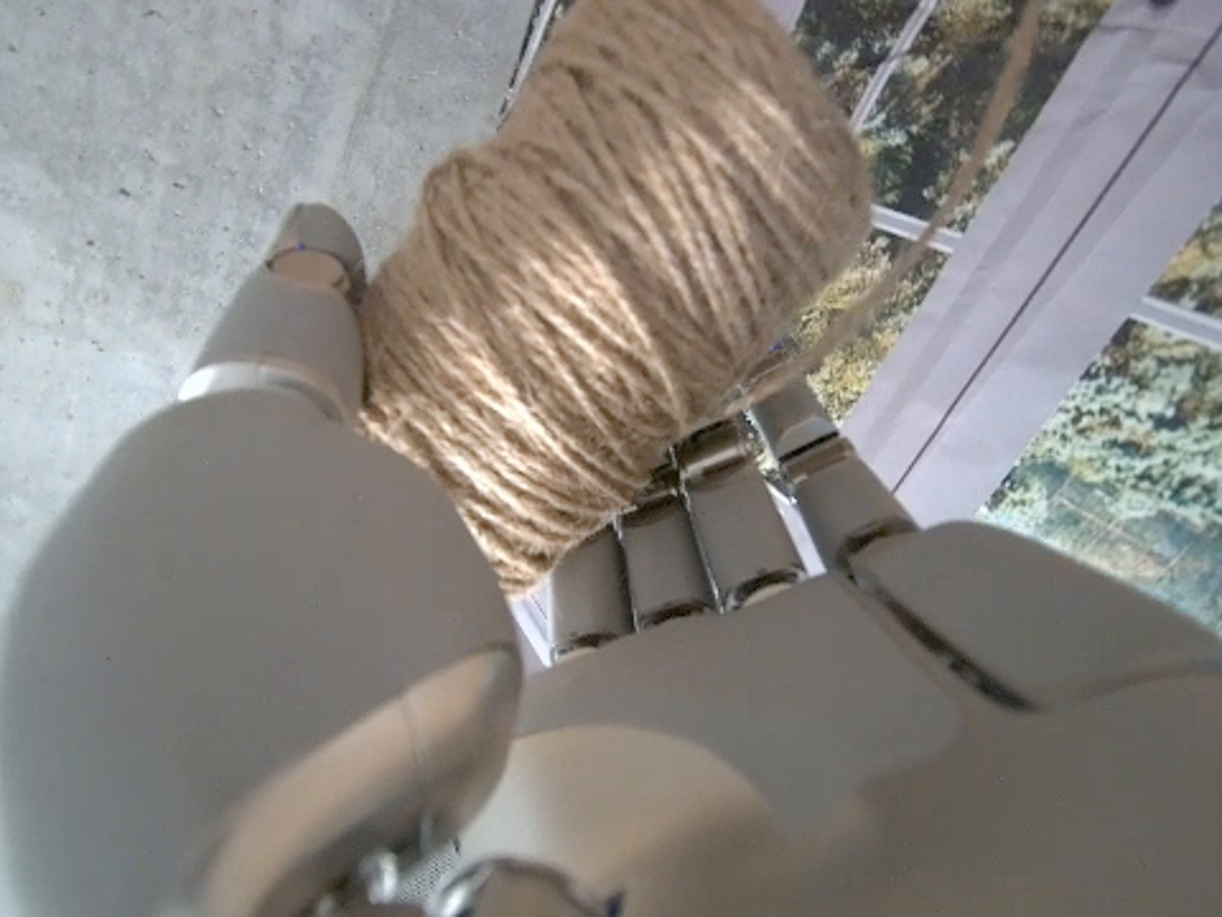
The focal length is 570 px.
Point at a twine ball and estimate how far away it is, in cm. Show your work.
Position in the image: (612, 255)
Endpoints: (463, 148), (738, 386)
Apparent size = sqrt((738 - 463)^2 + (386 - 148)^2) = 364 px
True size ≈ 5.9 cm
Depth = focal length * true size / apparent size = 570 * 5.9 / 364 = 9.2 cm
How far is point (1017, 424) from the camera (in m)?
0.34
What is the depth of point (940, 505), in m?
0.37
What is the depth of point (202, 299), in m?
0.78
